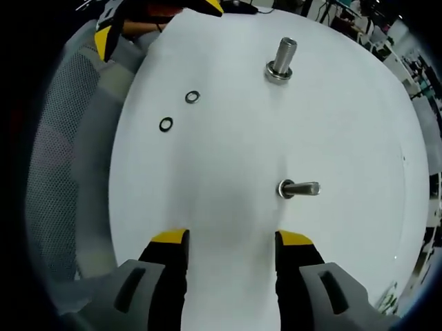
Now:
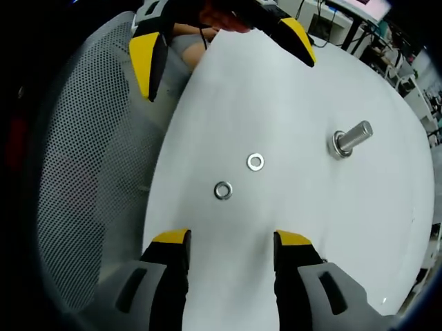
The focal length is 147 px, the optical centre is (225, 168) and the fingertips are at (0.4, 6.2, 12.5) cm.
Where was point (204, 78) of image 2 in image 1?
[157, 53]
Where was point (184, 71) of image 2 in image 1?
[140, 54]
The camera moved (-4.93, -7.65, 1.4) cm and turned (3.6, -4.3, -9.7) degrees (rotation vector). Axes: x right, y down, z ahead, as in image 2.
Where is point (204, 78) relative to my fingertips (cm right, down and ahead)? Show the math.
In image 1: (157, 53)
Lens distortion: too large to triangulate
Estimated depth ~ 19.3 cm
Right of the camera ~ -3.3 cm
Down from the camera ~ -13.8 cm
From the fingertips = (right, down, depth) - fingertips = (-3.3, -13.8, 19.3) - (0.4, 6.2, 12.5) = (-3.7, -20.0, 6.8) cm
Is that point where the fingertips would close? no
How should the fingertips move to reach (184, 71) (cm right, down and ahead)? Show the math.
In image 1: (140, 54)
Lens distortion: too large to triangulate
Estimated depth ~ 19.1 cm
Right of the camera ~ -6.5 cm
Down from the camera ~ -15.7 cm
From the fingertips = (right, down, depth) - fingertips = (-6.5, -15.7, 19.1) - (0.4, 6.2, 12.5) = (-6.9, -21.9, 6.6) cm
Is that point where the fingertips would close? no
